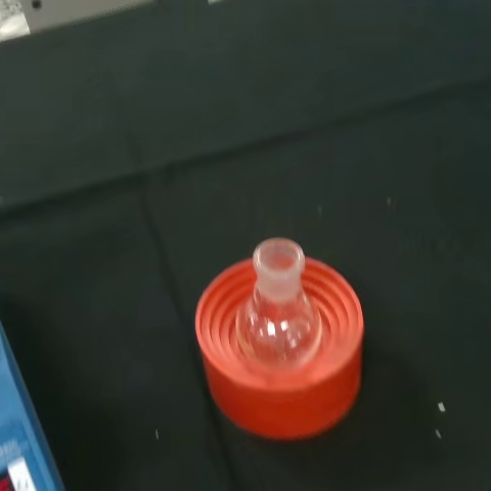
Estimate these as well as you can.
(1) For a two-finger grasp, how wide is the flask at column 278, row 314 (millimeters)? No need to be exact.
Solution: I'd put it at 40mm.
(2) I want to know how far the red stand at column 282, row 386 is from the camera. In millimeters, please. No need to be exact.
Solution: Depth: 325mm.
